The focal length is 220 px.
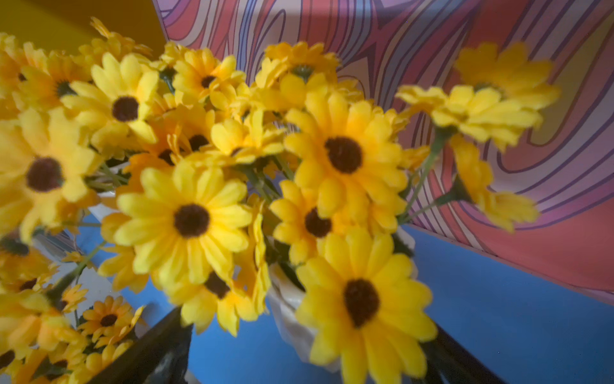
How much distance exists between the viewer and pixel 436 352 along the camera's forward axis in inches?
2.88

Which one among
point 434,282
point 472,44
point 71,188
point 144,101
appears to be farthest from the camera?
point 472,44

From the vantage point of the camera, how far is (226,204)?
0.272ft

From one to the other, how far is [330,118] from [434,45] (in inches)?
12.49

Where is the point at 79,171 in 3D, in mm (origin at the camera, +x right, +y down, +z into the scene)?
(-72, -6, 71)

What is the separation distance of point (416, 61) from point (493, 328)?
1.017 feet

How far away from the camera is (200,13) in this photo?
18.32 inches

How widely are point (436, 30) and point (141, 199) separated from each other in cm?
37.4

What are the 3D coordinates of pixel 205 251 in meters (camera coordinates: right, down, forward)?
(-0.035, 0.021, 0.081)

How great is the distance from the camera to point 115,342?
0.520ft

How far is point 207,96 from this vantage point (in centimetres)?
11.8

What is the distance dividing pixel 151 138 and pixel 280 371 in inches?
6.32

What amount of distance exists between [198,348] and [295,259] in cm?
14.4

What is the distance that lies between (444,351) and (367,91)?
36.2cm

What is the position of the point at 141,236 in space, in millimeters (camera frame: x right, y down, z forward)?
(-53, 14, 73)

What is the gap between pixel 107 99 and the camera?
97mm

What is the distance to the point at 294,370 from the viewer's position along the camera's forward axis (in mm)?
153

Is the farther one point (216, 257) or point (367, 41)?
point (367, 41)

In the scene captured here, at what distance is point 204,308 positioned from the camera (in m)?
0.081

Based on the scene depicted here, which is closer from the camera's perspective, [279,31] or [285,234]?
[285,234]

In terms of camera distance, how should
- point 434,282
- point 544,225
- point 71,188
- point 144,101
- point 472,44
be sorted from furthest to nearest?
point 544,225, point 472,44, point 434,282, point 144,101, point 71,188

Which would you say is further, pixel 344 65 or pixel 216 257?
pixel 344 65

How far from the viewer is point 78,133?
72 millimetres
